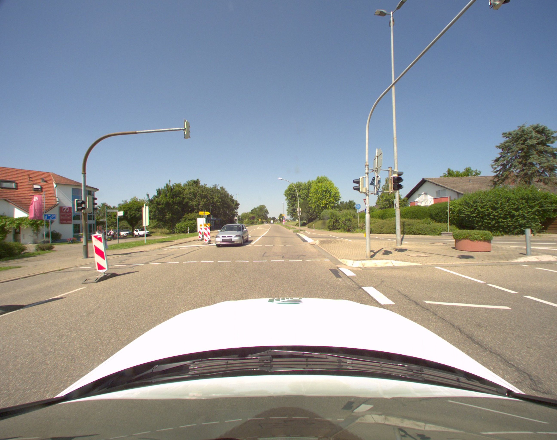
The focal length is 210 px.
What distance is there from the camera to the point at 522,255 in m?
7.29

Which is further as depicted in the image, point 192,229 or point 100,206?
point 100,206

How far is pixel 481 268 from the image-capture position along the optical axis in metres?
6.18

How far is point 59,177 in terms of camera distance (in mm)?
30956

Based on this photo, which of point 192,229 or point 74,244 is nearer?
point 74,244

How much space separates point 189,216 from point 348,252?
116 feet

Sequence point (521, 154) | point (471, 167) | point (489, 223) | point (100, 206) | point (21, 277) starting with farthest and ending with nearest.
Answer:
point (100, 206), point (471, 167), point (521, 154), point (489, 223), point (21, 277)

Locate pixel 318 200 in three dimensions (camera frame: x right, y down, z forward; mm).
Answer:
(9561, -4802, 54802)

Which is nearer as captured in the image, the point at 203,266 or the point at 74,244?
the point at 203,266

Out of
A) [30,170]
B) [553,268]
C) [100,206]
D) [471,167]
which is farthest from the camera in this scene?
[100,206]

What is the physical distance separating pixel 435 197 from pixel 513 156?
47.9 ft

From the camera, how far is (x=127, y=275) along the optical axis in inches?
247

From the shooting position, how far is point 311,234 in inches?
902

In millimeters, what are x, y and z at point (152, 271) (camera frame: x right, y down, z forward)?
(-4053, 1625, 6479)

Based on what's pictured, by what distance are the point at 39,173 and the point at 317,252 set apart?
43.1 meters

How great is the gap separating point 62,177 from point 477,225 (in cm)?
5021

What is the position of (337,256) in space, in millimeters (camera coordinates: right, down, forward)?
(2289, 1541, 8645)

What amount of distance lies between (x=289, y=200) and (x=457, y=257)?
204 ft

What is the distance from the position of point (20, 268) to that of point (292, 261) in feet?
34.4

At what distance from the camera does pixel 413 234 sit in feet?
57.7

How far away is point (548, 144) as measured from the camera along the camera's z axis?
15530mm

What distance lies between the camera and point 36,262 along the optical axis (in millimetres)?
9455

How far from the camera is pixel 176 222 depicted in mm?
38810
